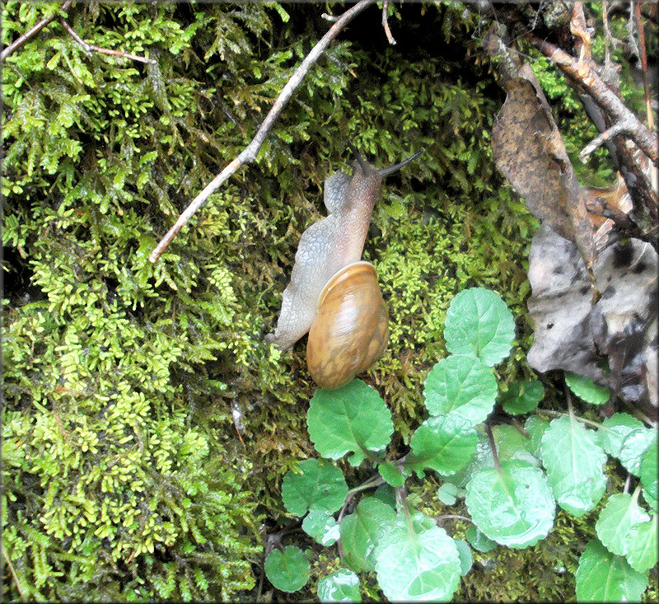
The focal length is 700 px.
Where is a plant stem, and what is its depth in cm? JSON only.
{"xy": [493, 447], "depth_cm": 14.0}
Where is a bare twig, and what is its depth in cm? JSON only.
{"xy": [98, 48], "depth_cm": 11.9}
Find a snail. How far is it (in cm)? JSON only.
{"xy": [337, 283], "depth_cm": 13.9}
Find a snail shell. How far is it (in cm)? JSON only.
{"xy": [348, 327], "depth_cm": 13.4}
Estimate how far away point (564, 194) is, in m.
0.13
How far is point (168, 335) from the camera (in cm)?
12.8
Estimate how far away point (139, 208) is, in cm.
12.8
